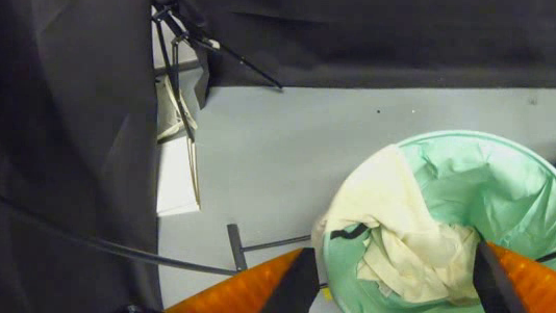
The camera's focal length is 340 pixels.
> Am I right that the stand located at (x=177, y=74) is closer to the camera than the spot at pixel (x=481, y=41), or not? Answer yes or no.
No.
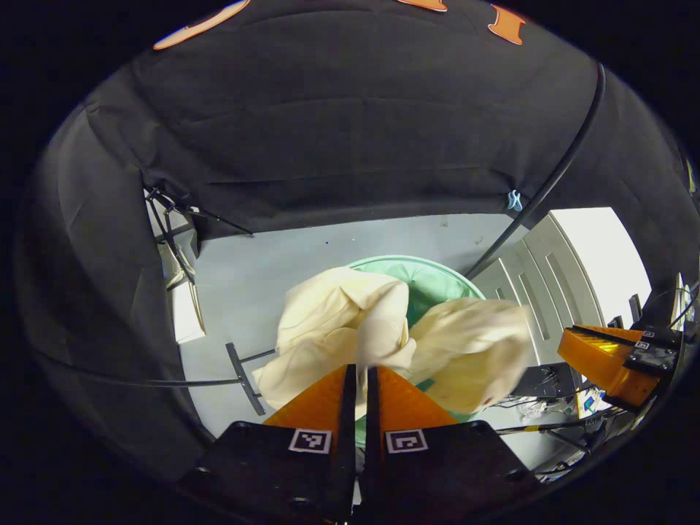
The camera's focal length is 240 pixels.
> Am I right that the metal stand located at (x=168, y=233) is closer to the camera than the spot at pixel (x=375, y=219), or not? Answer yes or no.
Yes.
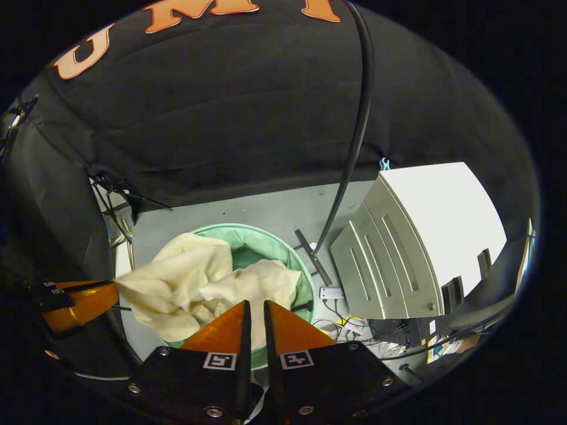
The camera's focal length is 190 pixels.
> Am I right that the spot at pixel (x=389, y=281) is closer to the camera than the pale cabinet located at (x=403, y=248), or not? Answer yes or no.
No.
